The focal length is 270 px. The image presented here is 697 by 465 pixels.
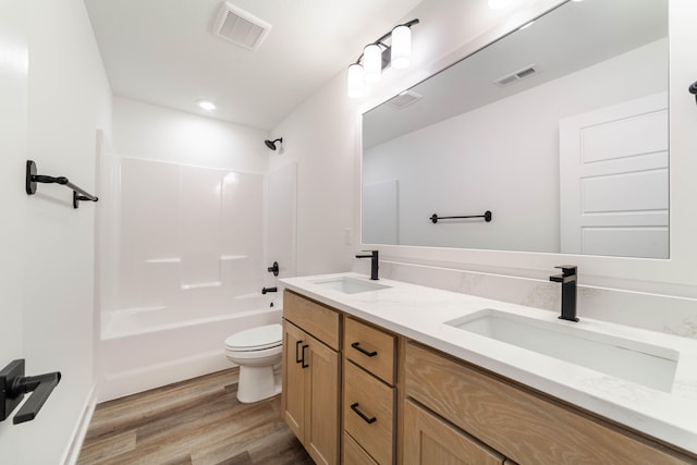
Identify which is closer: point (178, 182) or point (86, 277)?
point (86, 277)

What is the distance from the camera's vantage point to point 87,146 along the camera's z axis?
5.36 ft

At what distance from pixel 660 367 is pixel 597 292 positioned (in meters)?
0.25

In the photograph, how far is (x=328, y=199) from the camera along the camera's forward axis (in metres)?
2.17

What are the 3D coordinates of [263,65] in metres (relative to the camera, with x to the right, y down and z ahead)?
(-0.63, -1.23, 2.00)

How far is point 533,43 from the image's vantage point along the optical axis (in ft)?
3.53

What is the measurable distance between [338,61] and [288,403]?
2221 millimetres

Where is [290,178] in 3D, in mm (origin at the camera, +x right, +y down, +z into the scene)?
(-576, -538, 2693)

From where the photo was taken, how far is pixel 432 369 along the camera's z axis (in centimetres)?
75

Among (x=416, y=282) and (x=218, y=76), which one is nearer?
(x=416, y=282)

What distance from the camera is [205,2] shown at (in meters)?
1.46

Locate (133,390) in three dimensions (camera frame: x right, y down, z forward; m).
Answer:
(-1.59, 1.17, 2.02)

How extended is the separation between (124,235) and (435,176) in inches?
108

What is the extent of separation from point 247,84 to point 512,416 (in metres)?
2.61

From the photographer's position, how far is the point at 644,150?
2.73 feet

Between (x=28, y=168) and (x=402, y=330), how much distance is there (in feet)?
4.10

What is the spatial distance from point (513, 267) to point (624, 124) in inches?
22.7

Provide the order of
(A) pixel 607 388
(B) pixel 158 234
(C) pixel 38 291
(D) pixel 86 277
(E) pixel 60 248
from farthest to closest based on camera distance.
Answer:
(B) pixel 158 234, (D) pixel 86 277, (E) pixel 60 248, (C) pixel 38 291, (A) pixel 607 388

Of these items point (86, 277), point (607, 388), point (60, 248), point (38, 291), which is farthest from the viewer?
point (86, 277)

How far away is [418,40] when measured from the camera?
147 centimetres

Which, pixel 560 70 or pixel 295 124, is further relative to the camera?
pixel 295 124

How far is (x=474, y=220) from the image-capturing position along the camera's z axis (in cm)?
129

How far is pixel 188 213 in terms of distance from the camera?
2816mm
